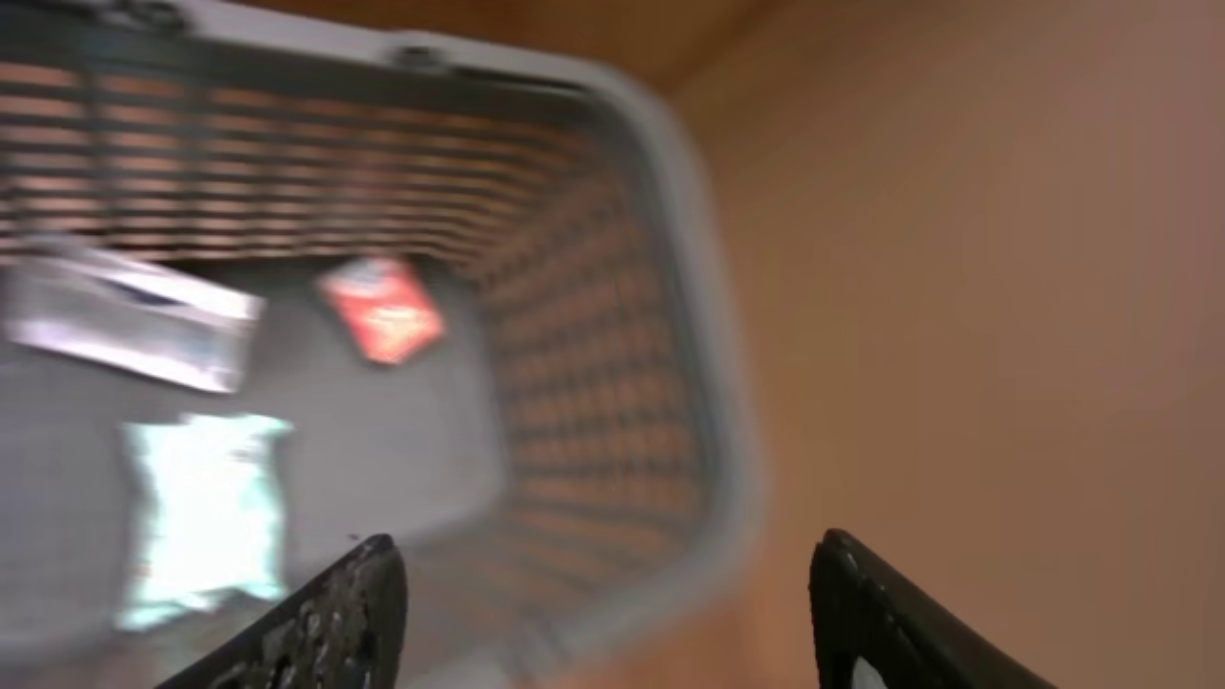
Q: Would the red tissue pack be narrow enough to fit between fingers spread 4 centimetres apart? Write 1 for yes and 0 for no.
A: 0
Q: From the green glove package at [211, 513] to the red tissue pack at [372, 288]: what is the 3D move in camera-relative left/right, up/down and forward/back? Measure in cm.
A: 7.6 centimetres right; 15.6 centimetres up; 7.9 centimetres forward.
